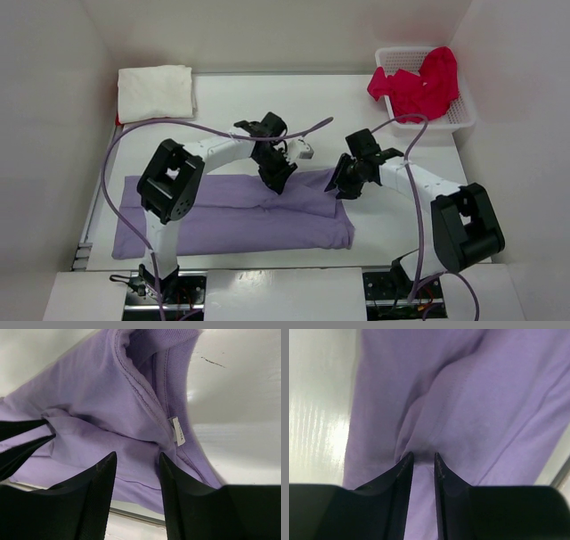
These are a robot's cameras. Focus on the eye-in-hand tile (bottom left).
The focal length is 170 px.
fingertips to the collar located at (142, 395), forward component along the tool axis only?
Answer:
0.023 m.
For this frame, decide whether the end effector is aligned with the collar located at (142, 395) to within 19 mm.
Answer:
Nope.
